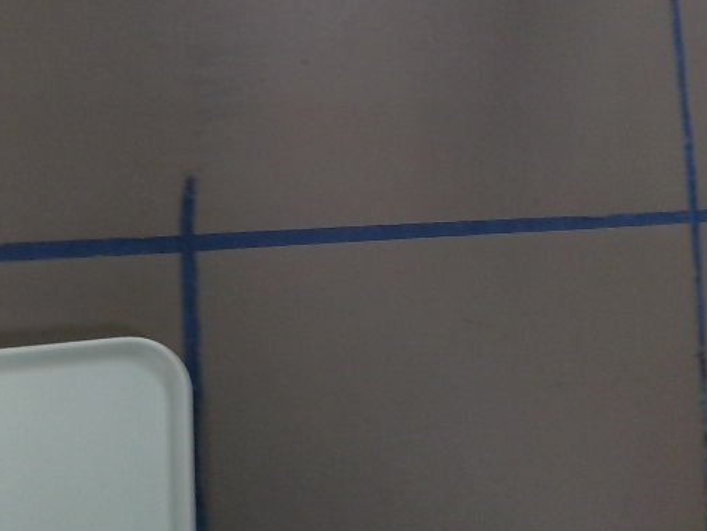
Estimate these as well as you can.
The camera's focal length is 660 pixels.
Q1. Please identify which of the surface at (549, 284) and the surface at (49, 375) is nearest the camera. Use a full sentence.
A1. Measured from the camera, the closer of the surface at (549, 284) and the surface at (49, 375) is the surface at (49, 375).

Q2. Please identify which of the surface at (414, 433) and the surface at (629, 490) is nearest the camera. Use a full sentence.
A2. Measured from the camera, the closer of the surface at (414, 433) and the surface at (629, 490) is the surface at (414, 433).

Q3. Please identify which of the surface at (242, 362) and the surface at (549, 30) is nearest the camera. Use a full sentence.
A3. Measured from the camera, the closer of the surface at (242, 362) and the surface at (549, 30) is the surface at (242, 362).

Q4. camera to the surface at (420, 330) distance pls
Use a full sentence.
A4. The z-distance from the camera to the surface at (420, 330) is 17.4 in.

